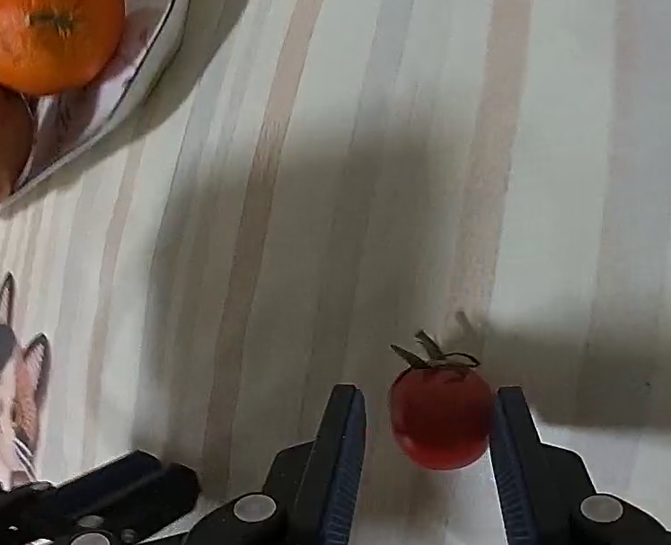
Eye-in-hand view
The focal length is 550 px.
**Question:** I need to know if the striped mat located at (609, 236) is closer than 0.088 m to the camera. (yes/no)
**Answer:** no

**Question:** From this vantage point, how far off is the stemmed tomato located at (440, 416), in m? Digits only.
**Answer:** 0.12

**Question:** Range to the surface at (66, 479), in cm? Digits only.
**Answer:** 24

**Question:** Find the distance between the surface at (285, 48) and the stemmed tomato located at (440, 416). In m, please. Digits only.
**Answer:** 0.15

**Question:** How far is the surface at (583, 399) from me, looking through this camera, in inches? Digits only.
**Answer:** 5

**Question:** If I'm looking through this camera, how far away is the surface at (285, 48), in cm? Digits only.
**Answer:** 20

